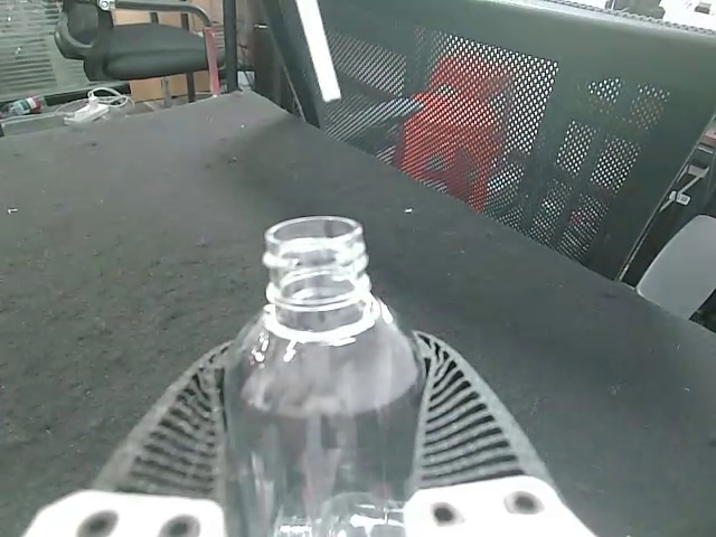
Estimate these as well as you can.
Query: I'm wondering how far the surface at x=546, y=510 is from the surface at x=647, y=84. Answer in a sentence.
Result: The estimated distance from the surface at x=546, y=510 to the surface at x=647, y=84 is 39.1 cm.
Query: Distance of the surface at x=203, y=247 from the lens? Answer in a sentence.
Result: In camera coordinates, the surface at x=203, y=247 has a depth of 38.6 cm.
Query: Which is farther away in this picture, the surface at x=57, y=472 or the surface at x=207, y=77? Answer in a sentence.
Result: Comparing how far the surface at x=57, y=472 and the surface at x=207, y=77 are from the camera, the farther is the surface at x=207, y=77.
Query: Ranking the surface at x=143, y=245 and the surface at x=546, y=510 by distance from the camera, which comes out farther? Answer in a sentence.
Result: Of the surface at x=143, y=245 and the surface at x=546, y=510, the more remote from the camera is the surface at x=143, y=245.
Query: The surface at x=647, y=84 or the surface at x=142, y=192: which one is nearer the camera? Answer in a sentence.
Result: Of the surface at x=647, y=84 and the surface at x=142, y=192, the shallower in depth is the surface at x=647, y=84.
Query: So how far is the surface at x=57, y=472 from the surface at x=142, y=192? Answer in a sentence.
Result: The distance separating the surface at x=57, y=472 and the surface at x=142, y=192 is roughly 24.9 cm.
